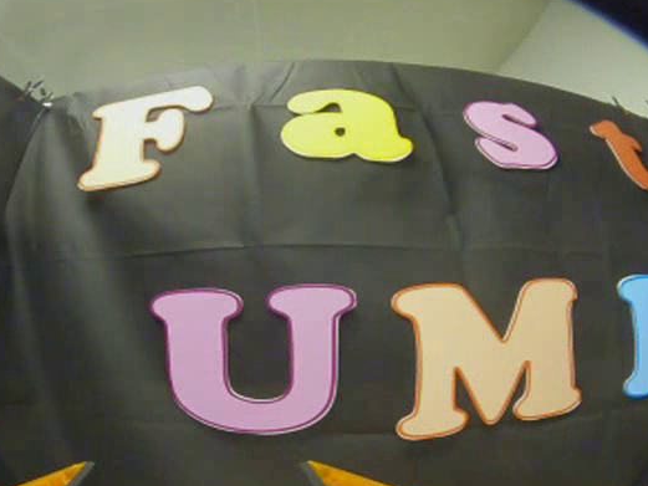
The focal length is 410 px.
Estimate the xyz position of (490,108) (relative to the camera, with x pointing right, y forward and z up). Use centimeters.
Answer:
(39.3, 78.5, 34.9)

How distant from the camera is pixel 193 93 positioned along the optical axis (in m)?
0.76

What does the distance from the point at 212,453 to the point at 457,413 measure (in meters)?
0.41

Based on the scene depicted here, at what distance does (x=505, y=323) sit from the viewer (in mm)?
591

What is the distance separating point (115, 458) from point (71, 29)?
1.26 metres

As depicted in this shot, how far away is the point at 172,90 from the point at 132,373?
0.69 m

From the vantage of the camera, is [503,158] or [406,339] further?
[503,158]

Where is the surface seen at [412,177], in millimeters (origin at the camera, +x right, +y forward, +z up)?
(164, 698, 137)

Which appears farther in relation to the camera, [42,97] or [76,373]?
[42,97]

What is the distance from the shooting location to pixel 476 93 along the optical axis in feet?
2.63

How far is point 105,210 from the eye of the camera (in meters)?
0.64

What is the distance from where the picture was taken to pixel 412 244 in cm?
63.9

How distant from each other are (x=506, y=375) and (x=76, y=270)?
0.77 meters

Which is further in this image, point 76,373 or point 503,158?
point 503,158

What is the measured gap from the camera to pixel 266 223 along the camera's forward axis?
64.4cm

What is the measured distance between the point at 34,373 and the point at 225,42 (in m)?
1.05

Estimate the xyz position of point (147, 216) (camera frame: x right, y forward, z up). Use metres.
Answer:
(-0.304, 0.640, 0.060)

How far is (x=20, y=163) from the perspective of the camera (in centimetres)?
68.7

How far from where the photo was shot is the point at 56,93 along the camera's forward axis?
0.86 metres

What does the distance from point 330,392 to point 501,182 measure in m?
0.54

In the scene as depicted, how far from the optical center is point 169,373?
55.5 centimetres
